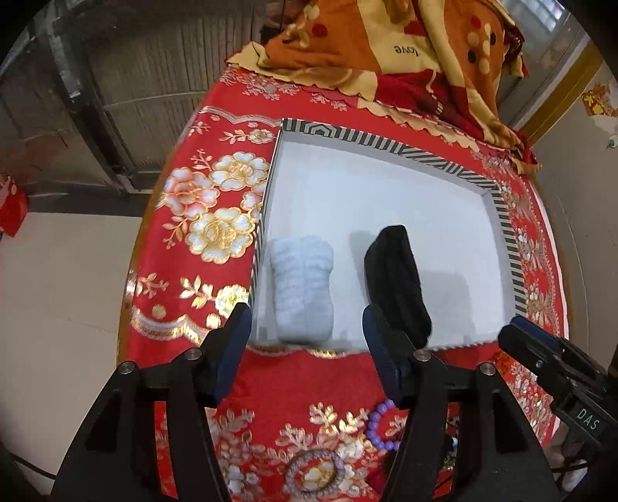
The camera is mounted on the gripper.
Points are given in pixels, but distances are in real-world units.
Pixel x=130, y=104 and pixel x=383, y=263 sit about 38 inches from each other.
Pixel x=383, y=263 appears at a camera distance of 7 inches.
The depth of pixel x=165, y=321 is 7 inches.
